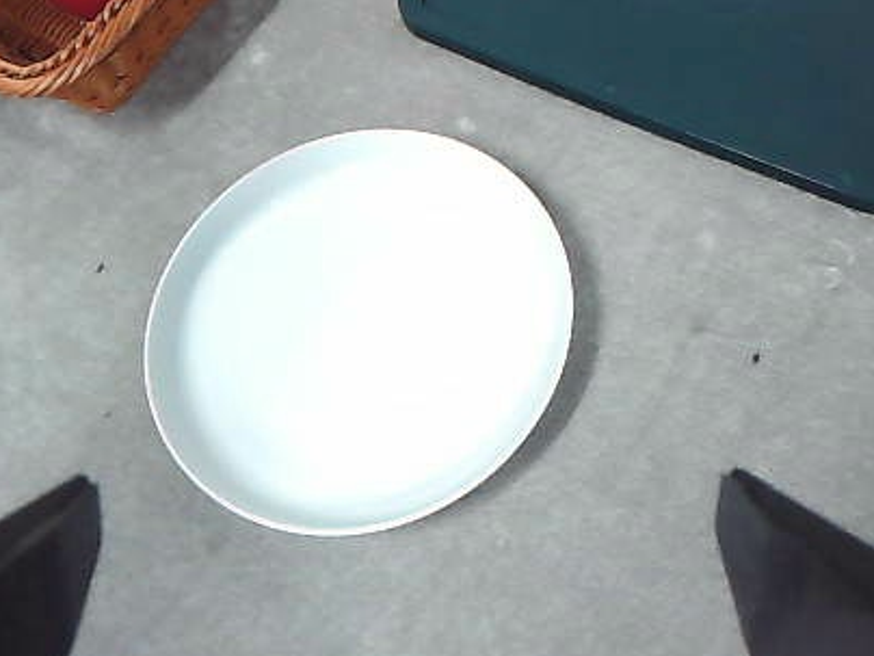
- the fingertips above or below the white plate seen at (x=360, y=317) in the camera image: below
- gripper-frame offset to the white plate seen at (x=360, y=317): left 2.1 cm, down 10.0 cm and forward 28.2 cm
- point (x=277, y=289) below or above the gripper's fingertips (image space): above
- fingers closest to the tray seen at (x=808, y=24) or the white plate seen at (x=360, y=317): the white plate
